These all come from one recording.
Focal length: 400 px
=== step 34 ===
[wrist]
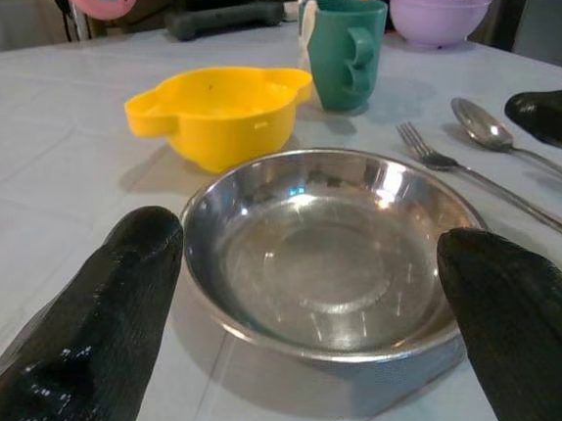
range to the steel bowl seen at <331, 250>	24 cm
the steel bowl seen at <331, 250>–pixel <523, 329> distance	17 cm
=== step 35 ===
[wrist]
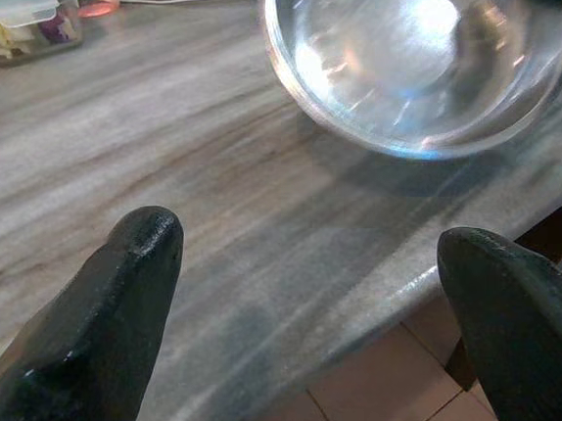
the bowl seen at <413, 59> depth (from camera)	21 cm
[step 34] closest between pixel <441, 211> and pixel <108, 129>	pixel <441, 211>
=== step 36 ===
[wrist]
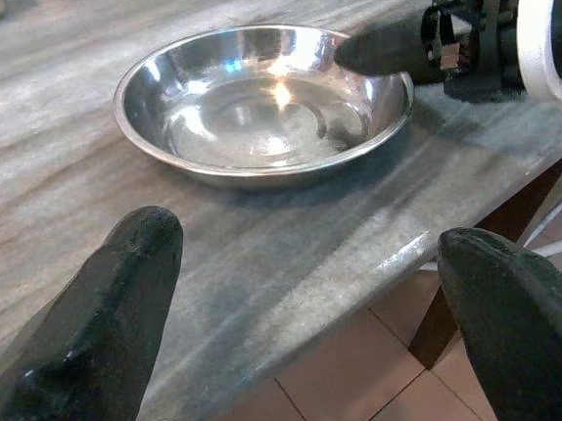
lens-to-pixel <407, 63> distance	20 cm
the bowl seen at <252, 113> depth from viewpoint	23 cm
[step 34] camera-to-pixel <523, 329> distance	7 cm
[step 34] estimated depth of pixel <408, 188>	25 cm
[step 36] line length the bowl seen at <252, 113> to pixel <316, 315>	13 cm
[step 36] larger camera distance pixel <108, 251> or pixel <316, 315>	pixel <316, 315>
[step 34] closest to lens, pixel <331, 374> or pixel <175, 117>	pixel <331, 374>
